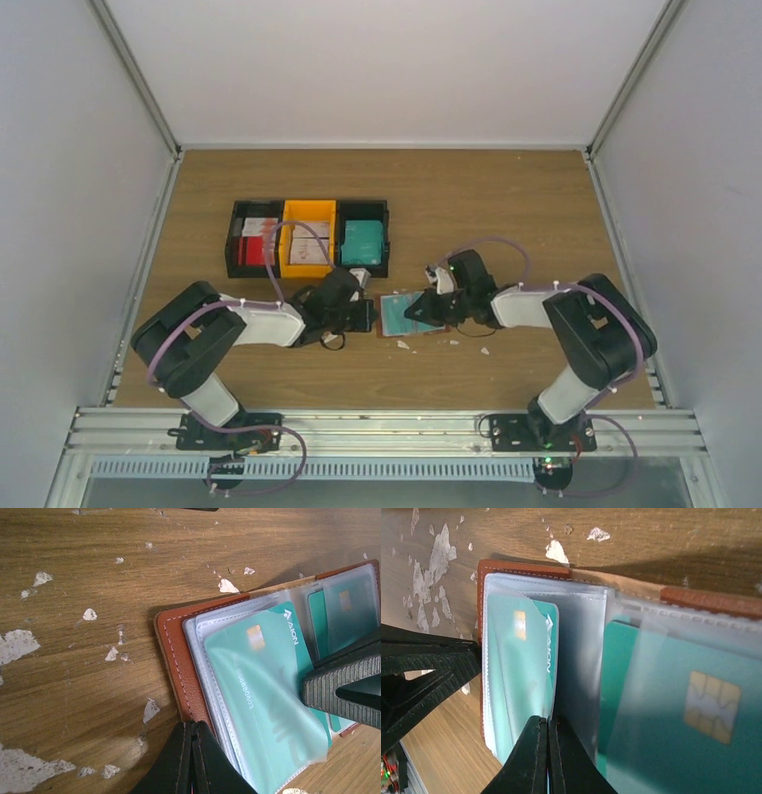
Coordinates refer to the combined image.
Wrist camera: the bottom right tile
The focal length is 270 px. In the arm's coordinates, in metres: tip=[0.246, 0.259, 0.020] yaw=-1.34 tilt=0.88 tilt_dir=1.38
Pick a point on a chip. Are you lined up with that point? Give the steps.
Chip: at (695, 706)
Spot straight below the gripper: (571, 720)
Gap right in the image ~ 0.045 m
Gap up in the image ~ 0.021 m
Image right, in the arm's axes = (cos(yaw), sin(yaw)) = (cos(-1.34), sin(-1.34)) = (0.229, -0.973)
Image up, in the arm's axes = (-sin(yaw), cos(yaw)) = (0.973, 0.229)
Move = gap right * image right + gap up * image up = 0.045 * (0.229, -0.973) + 0.021 * (0.973, 0.229) = (0.031, -0.039) m
Goal = tip + move = (0.246, 0.259) + (0.031, -0.039) = (0.277, 0.220) m
Length of the move = sqrt(0.031**2 + (-0.039)**2) = 0.050 m
Lined up (within 0.02 m)? 0.050 >= 0.02, so no
